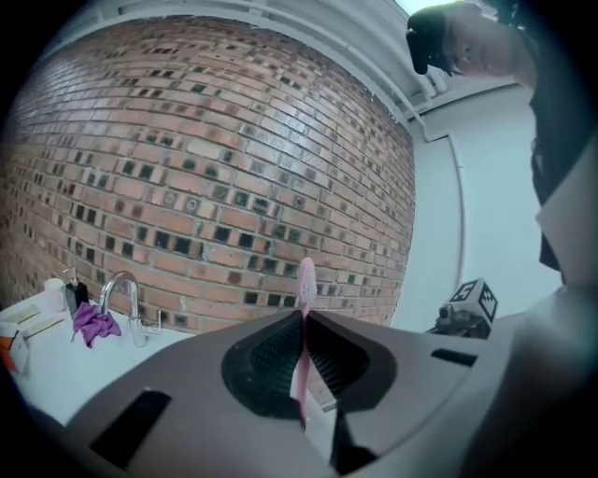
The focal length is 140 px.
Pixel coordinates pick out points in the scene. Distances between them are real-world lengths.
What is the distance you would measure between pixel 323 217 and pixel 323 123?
1.462ft

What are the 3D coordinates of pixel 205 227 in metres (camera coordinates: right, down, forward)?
(-0.290, -0.043, 0.372)

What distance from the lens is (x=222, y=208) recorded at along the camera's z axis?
391 millimetres

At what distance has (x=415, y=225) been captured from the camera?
0.92m

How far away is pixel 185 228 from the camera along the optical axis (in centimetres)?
34.6

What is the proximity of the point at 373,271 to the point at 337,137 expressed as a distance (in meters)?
0.71

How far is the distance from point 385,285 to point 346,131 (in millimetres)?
916

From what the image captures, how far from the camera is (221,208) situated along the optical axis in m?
0.39

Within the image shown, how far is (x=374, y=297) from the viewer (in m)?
0.75

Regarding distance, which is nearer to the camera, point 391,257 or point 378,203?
point 378,203

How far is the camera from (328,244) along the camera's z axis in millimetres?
572

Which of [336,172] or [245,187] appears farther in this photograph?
[336,172]

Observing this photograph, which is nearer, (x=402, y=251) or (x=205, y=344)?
(x=205, y=344)

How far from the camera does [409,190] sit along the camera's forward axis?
906mm

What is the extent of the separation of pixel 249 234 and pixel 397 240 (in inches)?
34.97

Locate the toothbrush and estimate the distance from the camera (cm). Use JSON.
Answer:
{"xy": [306, 278], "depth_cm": 10.4}

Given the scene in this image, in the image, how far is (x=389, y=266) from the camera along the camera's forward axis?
79.7 centimetres

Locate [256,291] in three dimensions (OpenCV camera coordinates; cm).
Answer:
(-15.5, 17.1, 45.2)
